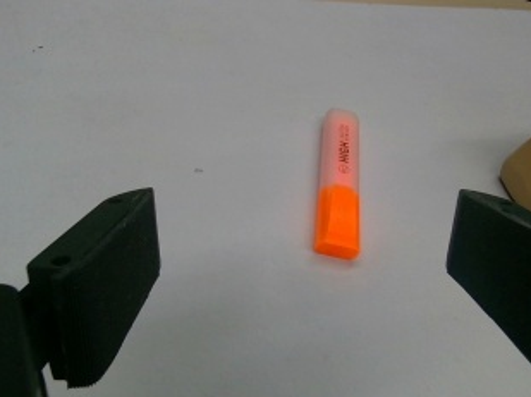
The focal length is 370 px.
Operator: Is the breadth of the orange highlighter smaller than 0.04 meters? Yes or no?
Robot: Yes.
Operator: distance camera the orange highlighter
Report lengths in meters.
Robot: 0.21 meters.
